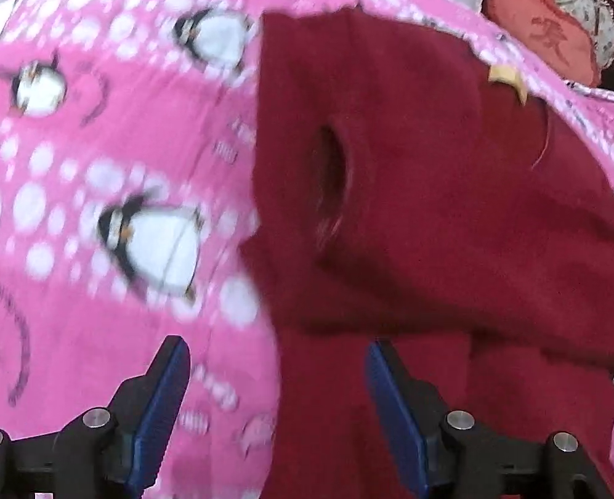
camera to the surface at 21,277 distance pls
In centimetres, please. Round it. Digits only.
13
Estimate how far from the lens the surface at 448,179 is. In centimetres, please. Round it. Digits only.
20
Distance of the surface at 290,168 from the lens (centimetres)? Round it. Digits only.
17
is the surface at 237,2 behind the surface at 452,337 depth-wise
Yes.
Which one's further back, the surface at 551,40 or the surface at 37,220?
surface at 551,40
